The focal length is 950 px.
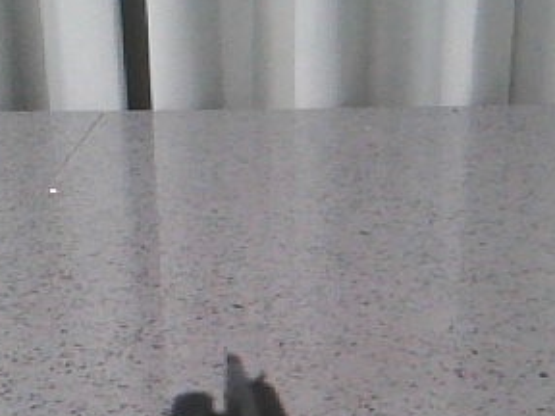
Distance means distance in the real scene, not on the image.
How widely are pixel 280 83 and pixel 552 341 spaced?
413mm

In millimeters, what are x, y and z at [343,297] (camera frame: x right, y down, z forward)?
(29, 39, 414)

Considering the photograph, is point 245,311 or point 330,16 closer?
point 245,311

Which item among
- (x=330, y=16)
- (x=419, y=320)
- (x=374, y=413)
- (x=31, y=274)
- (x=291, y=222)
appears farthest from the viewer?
(x=330, y=16)

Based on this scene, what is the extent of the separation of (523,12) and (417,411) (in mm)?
485

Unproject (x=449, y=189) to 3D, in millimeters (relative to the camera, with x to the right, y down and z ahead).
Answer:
(98, -11, 552)

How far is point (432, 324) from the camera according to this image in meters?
0.389

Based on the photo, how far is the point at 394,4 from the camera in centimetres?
72.8

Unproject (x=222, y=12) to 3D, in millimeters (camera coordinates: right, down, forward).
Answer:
(-43, -153, 739)

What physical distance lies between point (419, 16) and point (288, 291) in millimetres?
373

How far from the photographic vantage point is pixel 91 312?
40.1 centimetres

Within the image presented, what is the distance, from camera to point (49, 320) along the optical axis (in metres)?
0.394

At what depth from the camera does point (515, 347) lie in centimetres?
37.2

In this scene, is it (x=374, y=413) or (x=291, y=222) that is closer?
(x=374, y=413)

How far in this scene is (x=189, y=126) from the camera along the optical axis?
2.297 ft

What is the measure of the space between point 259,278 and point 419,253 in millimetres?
82

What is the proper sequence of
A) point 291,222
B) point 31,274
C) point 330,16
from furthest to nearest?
point 330,16, point 291,222, point 31,274

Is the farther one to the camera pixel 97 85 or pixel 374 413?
pixel 97 85

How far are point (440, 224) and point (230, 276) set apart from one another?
0.125 metres

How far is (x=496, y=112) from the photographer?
72.9 cm

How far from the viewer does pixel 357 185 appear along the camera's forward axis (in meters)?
0.557

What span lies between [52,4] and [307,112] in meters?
0.219

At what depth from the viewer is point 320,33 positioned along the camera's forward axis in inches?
28.24
